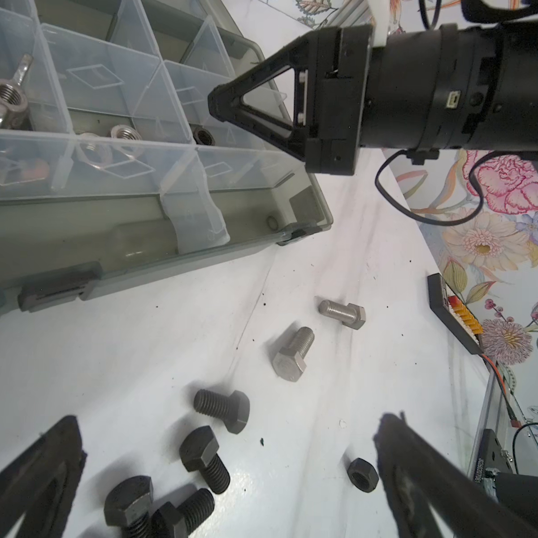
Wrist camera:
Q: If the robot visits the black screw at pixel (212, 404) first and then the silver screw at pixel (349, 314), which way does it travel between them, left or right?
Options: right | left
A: right
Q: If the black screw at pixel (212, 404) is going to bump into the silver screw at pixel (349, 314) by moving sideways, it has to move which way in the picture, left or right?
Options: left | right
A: right
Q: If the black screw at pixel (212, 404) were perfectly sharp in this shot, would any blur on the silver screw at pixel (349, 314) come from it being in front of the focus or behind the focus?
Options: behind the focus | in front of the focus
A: behind the focus
